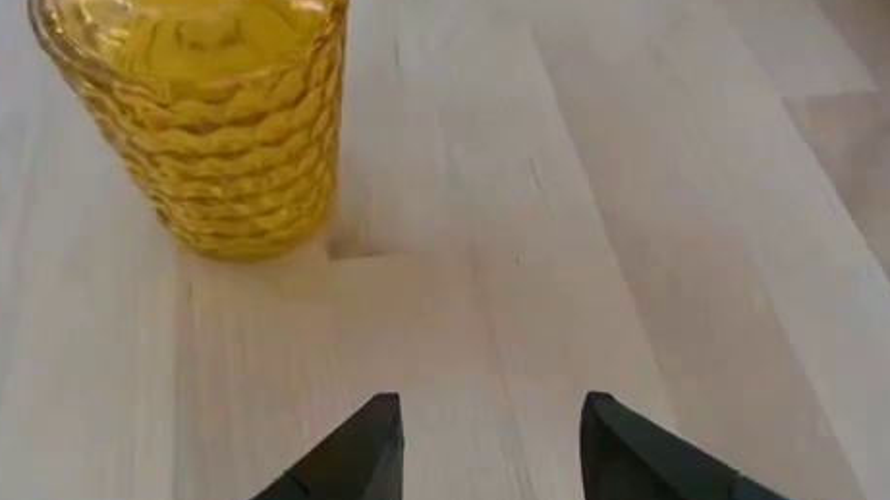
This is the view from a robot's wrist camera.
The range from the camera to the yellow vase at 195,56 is 5.1 inches.
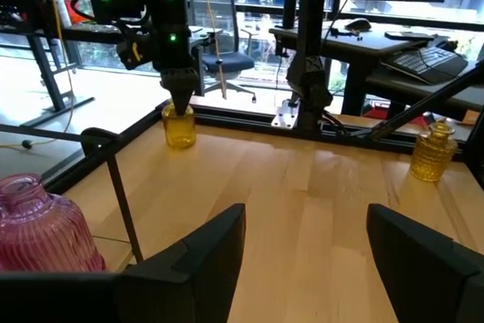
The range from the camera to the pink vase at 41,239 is 9.0 inches.
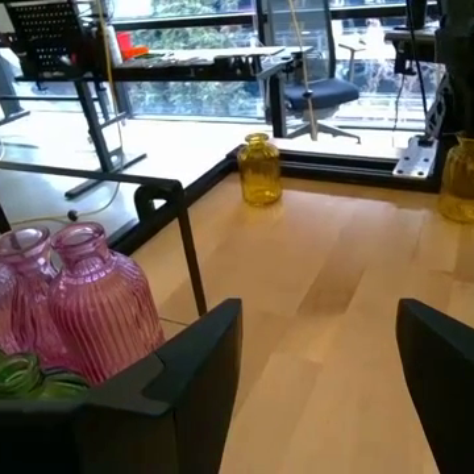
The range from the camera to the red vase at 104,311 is 10.3 inches.
